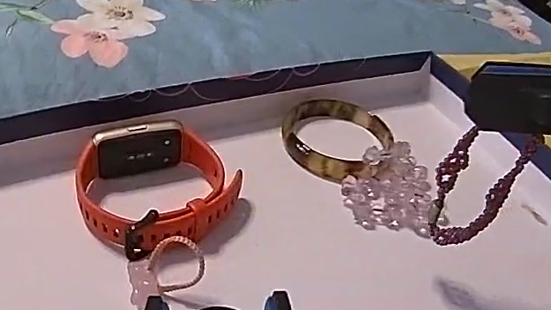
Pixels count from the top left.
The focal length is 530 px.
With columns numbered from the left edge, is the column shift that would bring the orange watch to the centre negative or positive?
Positive.
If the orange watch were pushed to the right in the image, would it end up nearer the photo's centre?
Yes.
